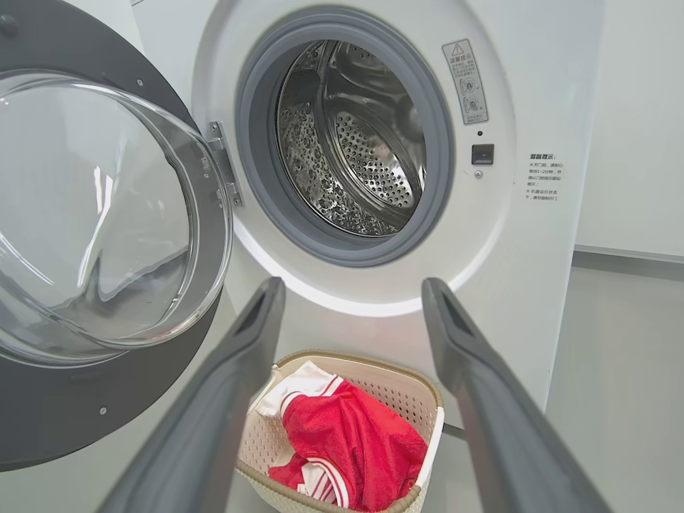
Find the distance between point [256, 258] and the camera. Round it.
Approximately 62 cm.

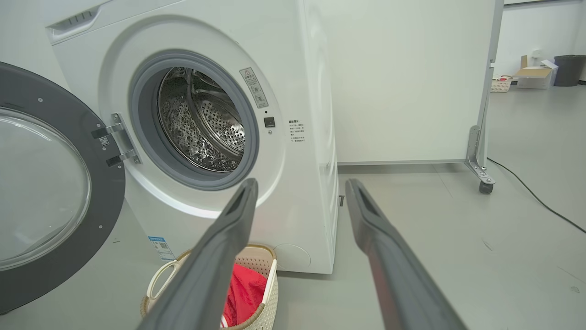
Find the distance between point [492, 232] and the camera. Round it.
Approximately 68 cm.

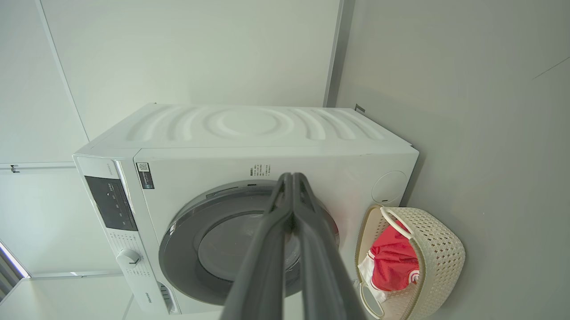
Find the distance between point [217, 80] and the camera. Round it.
Approximately 98 cm.

